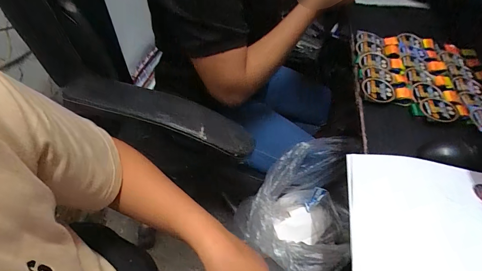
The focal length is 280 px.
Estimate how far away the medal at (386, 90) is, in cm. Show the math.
Endpoints: (361, 84), (412, 99)
True span ≈ 10.3 cm
Apparent span = √((412 − 361)² + (99 − 84)²) = 53 px
Depth = focal length × true span ÷ apparent span = 280 × 10.3 ÷ 53 = 54.4 cm
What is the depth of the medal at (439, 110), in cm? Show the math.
Endpoints: (419, 106), (459, 114)
True span ≈ 7.5 cm
Apparent span = √((459 − 419)² + (114 − 106)²) = 41 px
Depth = focal length × true span ÷ apparent span = 280 × 7.5 ÷ 41 = 51.2 cm
